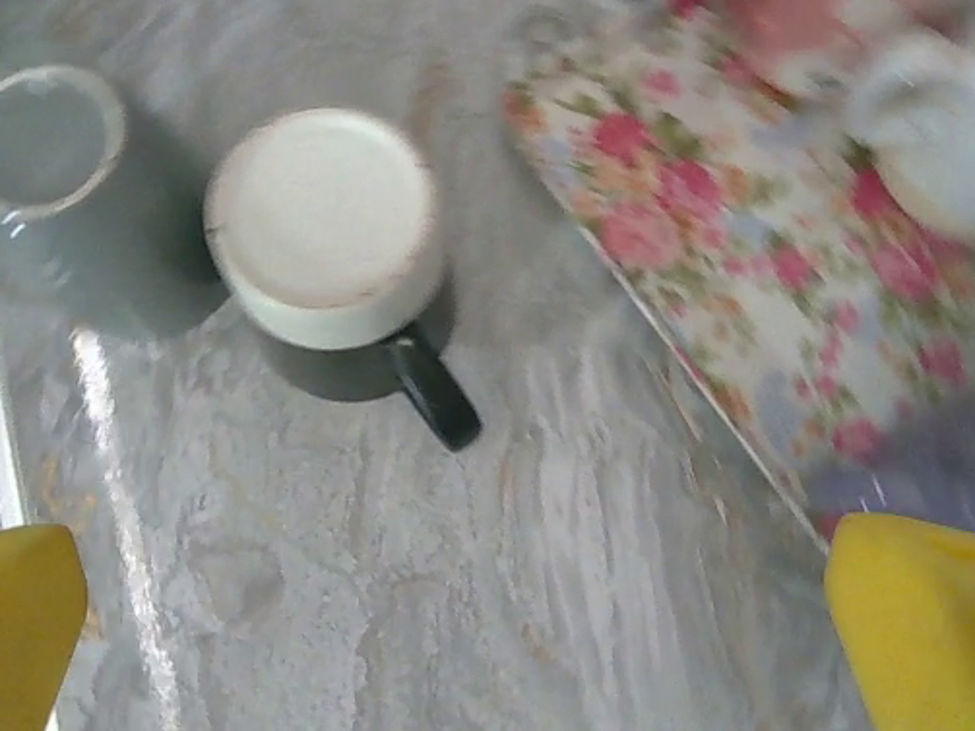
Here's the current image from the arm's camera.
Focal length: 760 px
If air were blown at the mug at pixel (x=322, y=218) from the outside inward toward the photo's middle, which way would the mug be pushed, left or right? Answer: Right
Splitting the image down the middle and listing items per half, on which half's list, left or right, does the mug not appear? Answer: Right
